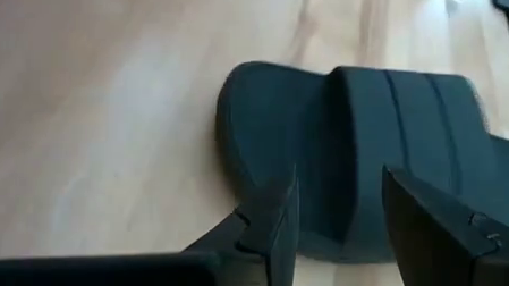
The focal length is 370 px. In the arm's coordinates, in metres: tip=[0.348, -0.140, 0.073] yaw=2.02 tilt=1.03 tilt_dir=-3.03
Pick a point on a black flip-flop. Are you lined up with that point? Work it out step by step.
Black flip-flop: at (313, 125)
Spot straight below the gripper: (248, 237)
Error right in the image ≈ 0.021 m
Error up in the image ≈ 0.053 m
Image right, in the arm's axes = (cos(yaw), sin(yaw)) = (cos(2.02), sin(2.02)) = (-0.434, 0.901)
Image up, in the arm's axes = (-sin(yaw), cos(yaw)) = (-0.901, -0.434)
Move = error right × image right + error up × image up = 0.021 × (-0.434, 0.901) + 0.053 × (-0.901, -0.434) = (-0.057, -0.004) m
Goal = tip + move = (0.348, -0.140) + (-0.057, -0.004) = (0.291, -0.144) m
Distance to move = √((-0.057)² + (-0.004)²) = 0.057 m
Lined up (within 0.02 m)? 0.057 ≥ 0.02, so no
